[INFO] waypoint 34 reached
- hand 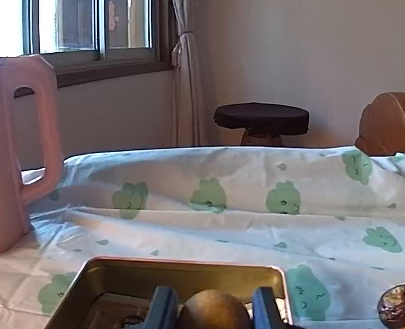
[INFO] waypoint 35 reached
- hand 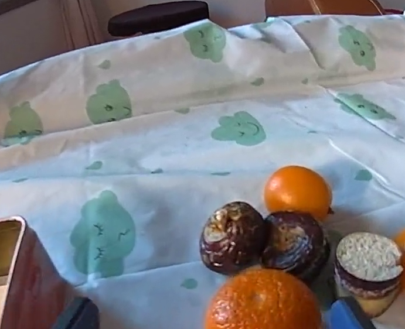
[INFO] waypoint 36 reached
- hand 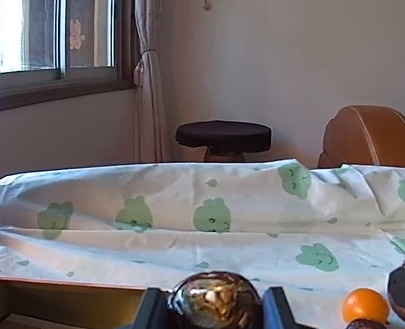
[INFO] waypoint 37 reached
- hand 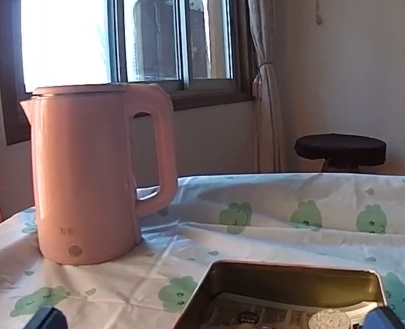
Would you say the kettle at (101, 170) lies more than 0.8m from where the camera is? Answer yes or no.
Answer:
no
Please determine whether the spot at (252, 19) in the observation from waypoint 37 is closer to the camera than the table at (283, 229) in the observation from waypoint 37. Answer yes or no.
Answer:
no
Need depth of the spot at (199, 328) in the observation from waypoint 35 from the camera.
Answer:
Roughly 0.15m from the viewpoint.
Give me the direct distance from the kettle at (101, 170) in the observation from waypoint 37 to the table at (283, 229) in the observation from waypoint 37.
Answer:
My estimate is 0.24m.
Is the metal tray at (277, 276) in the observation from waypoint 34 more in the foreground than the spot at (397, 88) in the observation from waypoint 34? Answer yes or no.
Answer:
yes
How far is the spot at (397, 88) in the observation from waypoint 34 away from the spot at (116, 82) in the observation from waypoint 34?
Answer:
About 1.86m, straight-line.
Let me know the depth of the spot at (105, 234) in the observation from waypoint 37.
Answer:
Depth: 0.42m.
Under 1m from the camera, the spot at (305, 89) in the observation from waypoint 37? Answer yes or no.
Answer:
no
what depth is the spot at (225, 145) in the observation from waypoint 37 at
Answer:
That's 2.18m.
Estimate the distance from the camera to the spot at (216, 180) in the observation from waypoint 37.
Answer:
It's roughly 0.54m from the lens.
